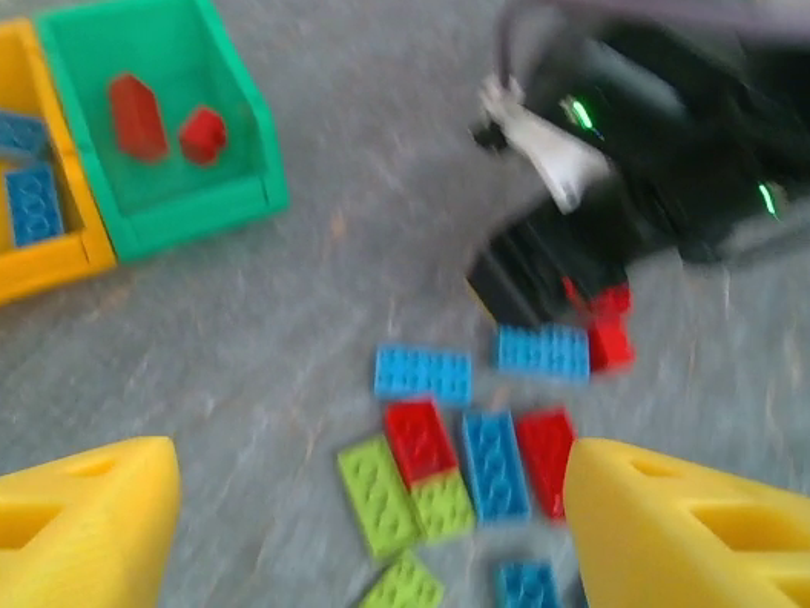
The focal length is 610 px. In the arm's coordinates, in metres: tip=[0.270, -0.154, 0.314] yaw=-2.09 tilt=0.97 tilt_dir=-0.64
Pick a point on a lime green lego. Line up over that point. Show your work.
Lime green lego: pixel (367, 469)
Spot straight below the gripper: (292, 545)
Offset right in the picture ≈ 0.044 m
Offset up in the picture ≈ 0.042 m
Picture right, in the arm's axes = (cos(yaw), sin(yaw)) = (cos(-2.09), sin(-2.09)) = (-0.496, -0.868)
Picture up, in the arm's axes = (-sin(yaw), cos(yaw)) = (0.868, -0.496)
Move = offset right × picture right + offset up × picture up = 0.044 × (-0.496, -0.868) + 0.042 × (0.868, -0.496) = (0.015, -0.059) m
New position = tip + move = (0.270, -0.154) + (0.015, -0.059) = (0.285, -0.213) m
Length of the move = √(0.015² + (-0.059)²) = 0.061 m
Lined up already (within 0.02 m)? 0.061 ≥ 0.02, so no
